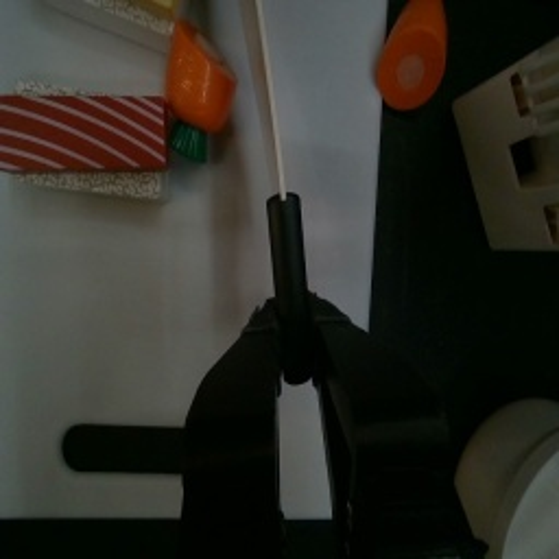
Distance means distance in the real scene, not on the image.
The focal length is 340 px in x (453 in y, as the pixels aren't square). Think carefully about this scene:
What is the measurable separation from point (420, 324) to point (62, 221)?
213 millimetres

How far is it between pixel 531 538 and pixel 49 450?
0.856 ft

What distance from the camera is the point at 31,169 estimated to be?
153mm

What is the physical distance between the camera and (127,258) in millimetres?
189

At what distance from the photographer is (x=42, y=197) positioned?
181 millimetres

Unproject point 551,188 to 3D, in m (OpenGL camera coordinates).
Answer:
(0.128, 0.032, -0.160)

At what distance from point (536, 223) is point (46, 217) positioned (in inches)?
10.08

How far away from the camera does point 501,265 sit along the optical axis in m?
0.217

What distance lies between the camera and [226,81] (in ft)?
0.536

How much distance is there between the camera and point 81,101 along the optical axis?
6.00 inches

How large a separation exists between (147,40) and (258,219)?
0.089 m

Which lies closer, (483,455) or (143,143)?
(143,143)

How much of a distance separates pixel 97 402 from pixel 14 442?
0.048m

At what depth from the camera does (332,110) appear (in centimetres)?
19.6

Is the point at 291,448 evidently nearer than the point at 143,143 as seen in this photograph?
No

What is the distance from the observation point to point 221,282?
0.196m

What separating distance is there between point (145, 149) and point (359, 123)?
4.65 inches

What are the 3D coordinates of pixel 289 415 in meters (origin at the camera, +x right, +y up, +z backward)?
(0.006, -0.061, -0.207)

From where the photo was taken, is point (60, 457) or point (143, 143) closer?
point (143, 143)

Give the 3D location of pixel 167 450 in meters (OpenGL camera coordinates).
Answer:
(-0.066, -0.075, -0.200)

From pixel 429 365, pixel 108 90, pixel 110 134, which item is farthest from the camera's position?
pixel 429 365

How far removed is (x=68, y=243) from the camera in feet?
0.606

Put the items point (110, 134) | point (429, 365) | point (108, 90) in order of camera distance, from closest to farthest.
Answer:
point (110, 134) < point (108, 90) < point (429, 365)
